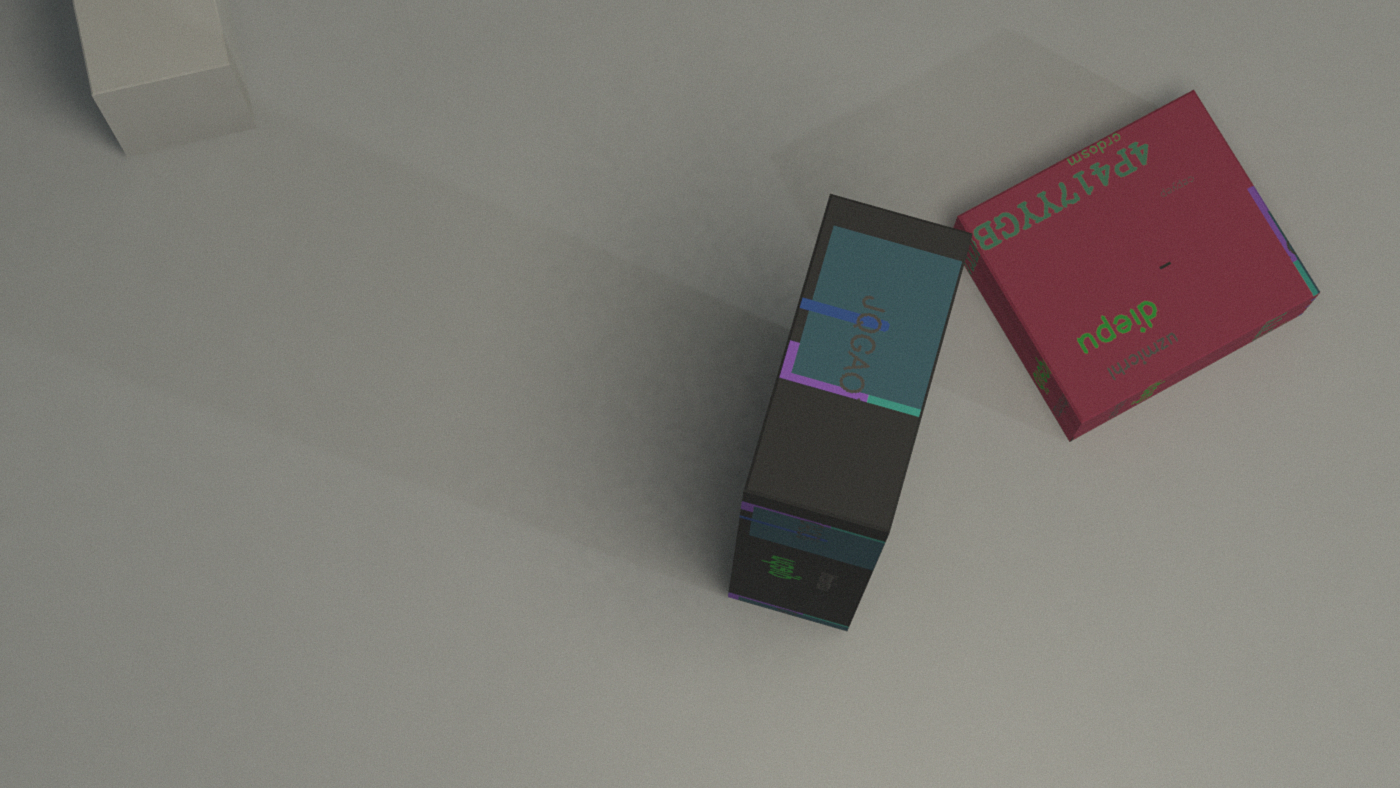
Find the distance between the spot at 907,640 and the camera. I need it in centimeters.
90.5

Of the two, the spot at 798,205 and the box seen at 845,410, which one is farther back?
spot at 798,205

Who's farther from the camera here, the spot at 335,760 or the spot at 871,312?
spot at 335,760

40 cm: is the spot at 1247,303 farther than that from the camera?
Yes.

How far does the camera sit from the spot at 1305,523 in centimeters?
91.6

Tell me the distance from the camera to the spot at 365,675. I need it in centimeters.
90.0

